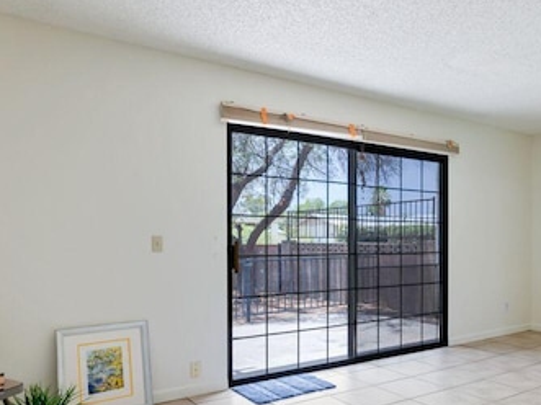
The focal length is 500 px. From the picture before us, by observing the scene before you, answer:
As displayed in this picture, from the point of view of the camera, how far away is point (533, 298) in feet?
18.8

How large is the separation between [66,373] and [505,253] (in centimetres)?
464

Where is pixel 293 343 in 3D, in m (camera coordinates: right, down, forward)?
(0.21, 1.22, 4.29)

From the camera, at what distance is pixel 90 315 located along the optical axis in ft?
11.5

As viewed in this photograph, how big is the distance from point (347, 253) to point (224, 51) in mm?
2038

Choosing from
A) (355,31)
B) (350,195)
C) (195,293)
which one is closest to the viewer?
(355,31)

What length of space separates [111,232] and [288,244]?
54.2 inches

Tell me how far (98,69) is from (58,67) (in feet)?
0.77

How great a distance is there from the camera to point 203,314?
386 centimetres

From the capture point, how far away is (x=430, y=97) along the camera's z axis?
178 inches

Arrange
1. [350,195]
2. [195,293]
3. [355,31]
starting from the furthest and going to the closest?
[350,195] → [195,293] → [355,31]

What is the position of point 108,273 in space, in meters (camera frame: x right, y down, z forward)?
(-1.05, 0.48, 3.57)

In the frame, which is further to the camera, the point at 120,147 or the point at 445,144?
the point at 445,144

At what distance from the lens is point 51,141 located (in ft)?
11.4

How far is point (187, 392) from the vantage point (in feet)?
12.4

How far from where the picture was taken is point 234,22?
3203 mm

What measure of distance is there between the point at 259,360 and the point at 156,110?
6.93 feet

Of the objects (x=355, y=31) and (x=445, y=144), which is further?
(x=445, y=144)

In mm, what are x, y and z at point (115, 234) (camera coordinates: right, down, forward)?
(-1010, 222, 3607)

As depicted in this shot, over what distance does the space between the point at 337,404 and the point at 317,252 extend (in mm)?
1384

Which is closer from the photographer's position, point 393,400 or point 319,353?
point 393,400

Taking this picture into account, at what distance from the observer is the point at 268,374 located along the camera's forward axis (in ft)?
13.5

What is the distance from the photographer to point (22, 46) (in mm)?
3416
